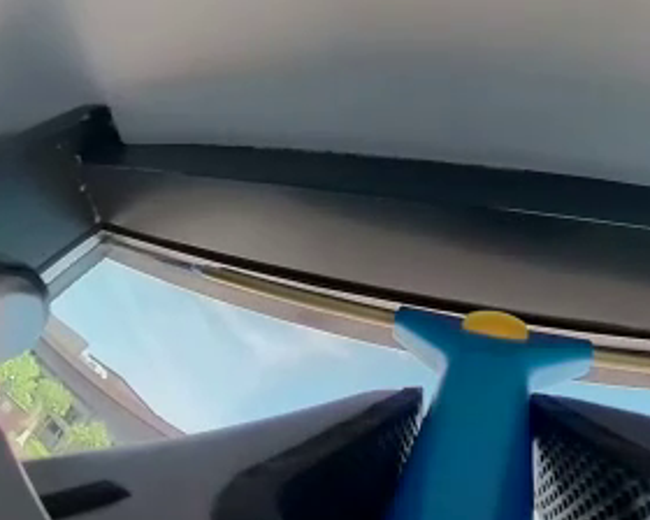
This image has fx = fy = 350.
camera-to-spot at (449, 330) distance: 4.8in.
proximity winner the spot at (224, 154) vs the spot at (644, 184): The spot at (644, 184).
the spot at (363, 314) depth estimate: 9.1in.
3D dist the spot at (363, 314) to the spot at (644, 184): 7.6in.
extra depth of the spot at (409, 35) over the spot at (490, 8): 1.3in.
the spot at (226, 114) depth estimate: 10.7in.
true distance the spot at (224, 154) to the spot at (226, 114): 1.2in.
